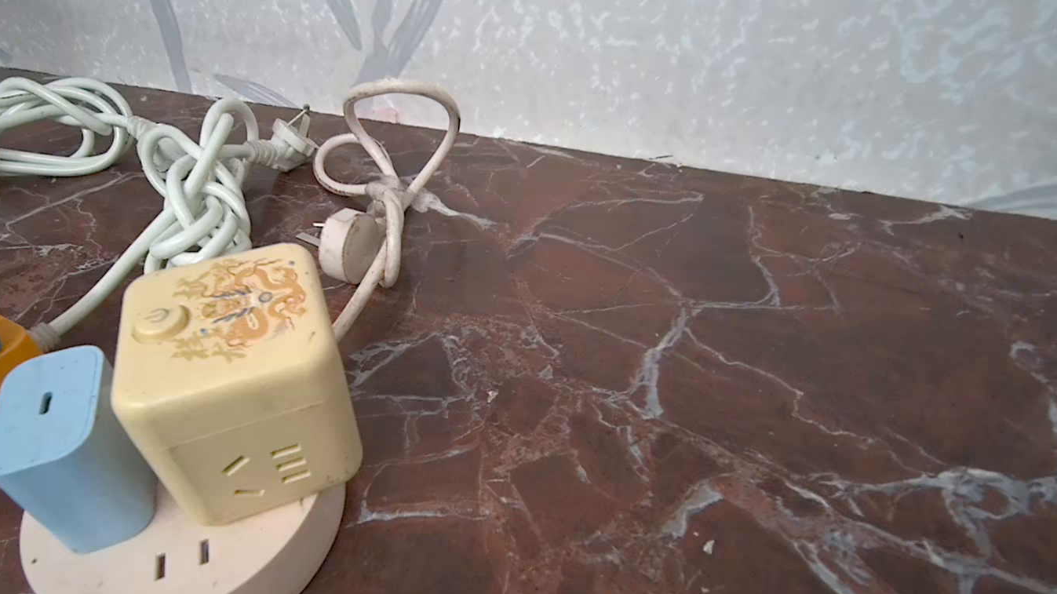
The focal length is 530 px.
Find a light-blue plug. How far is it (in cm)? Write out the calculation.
Location: (59, 454)
Edges: (22, 362), (98, 548)
Apparent size = √((98 - 22)² + (548 - 362)²) = 201 px
Real size ≈ 5.8 cm
Distance = focal length · real size / apparent size = 530 · 5.8 / 201 = 15.3 cm
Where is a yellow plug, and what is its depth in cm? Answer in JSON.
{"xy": [231, 392], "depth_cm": 13.7}
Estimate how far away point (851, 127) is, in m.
0.367
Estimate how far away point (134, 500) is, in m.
0.164
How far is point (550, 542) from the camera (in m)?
0.195
